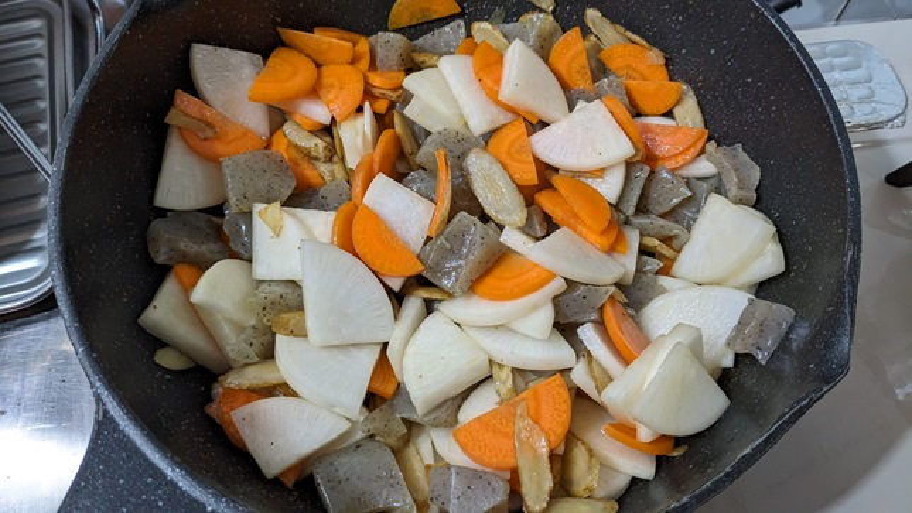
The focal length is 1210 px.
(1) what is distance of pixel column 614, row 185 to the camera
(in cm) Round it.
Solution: Measured from the camera, pixel column 614, row 185 is 52 cm away.
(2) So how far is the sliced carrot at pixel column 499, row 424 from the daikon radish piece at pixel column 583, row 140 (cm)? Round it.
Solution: As the crow flies, the sliced carrot at pixel column 499, row 424 to the daikon radish piece at pixel column 583, row 140 is 13 cm.
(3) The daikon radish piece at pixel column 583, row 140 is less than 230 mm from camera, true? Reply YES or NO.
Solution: NO.
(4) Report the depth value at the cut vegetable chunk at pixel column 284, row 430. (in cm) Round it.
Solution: The distance between the lens and the cut vegetable chunk at pixel column 284, row 430 is 48 cm.
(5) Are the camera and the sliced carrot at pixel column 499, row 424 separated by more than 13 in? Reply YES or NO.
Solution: YES.
